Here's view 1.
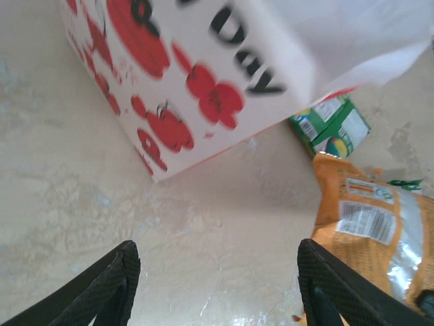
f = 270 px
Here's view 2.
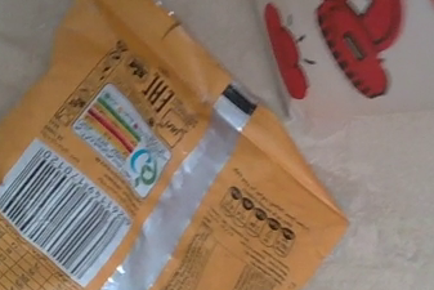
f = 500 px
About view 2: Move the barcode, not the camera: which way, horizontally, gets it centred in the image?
right
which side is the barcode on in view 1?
right
